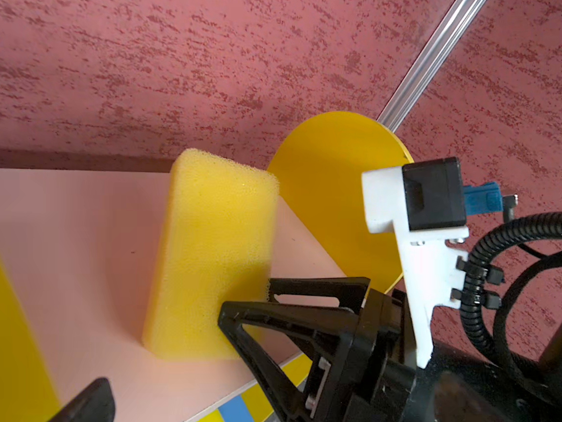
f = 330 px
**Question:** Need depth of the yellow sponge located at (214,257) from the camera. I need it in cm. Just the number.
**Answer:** 19.1

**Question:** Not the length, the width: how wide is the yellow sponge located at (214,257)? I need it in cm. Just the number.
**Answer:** 7.0

